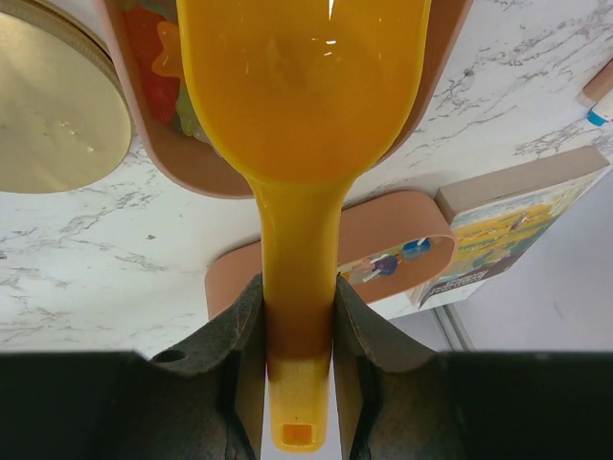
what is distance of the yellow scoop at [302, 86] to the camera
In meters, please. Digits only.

0.094

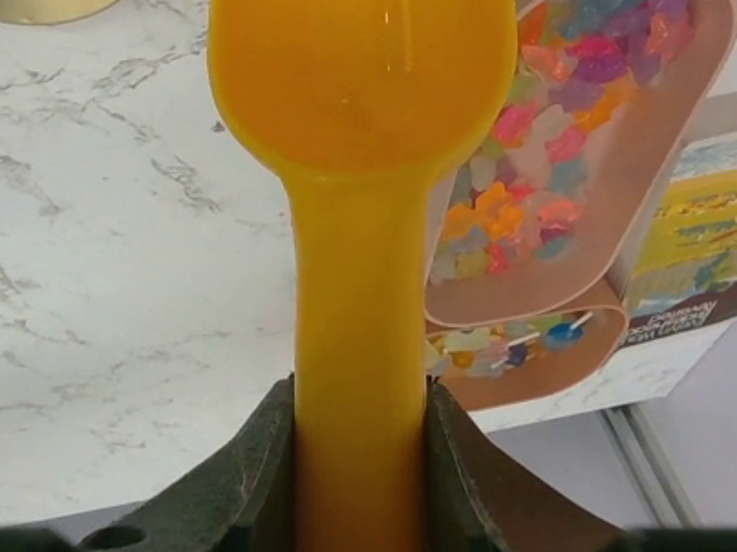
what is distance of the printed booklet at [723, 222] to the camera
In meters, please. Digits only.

0.388

